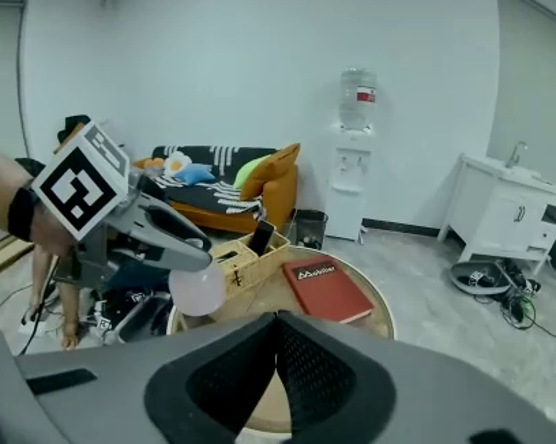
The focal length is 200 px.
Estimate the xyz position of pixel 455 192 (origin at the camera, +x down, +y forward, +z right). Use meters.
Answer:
(-0.228, 1.432, 1.537)

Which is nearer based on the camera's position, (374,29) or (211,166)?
(374,29)

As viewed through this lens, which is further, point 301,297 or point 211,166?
point 211,166

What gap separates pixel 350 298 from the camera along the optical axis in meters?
0.536

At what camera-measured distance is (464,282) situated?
1114 millimetres

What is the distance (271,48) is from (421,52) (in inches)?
47.64

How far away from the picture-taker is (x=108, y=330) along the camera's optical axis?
28.73 inches

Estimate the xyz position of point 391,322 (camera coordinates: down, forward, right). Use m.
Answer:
(0.282, 0.502, 0.313)

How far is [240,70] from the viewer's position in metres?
1.507

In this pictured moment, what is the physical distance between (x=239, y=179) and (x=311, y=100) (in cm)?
88.1

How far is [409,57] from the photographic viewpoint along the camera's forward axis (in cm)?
112.7

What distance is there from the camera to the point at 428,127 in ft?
4.358

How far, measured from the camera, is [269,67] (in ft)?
4.742

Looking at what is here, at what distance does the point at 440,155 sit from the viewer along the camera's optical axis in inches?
54.93

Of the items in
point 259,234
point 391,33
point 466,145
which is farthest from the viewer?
point 466,145

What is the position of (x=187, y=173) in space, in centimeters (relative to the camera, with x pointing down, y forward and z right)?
(-42.2, 170.6, -80.7)

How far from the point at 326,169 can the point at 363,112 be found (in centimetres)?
58.7

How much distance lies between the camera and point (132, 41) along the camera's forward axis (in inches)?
61.18

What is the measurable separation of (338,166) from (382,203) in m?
0.633

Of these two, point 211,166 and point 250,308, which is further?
point 211,166

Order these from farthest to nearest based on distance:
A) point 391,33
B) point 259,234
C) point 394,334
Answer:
point 391,33 > point 259,234 > point 394,334

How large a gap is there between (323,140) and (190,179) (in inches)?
47.10

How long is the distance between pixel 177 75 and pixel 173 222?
2207mm
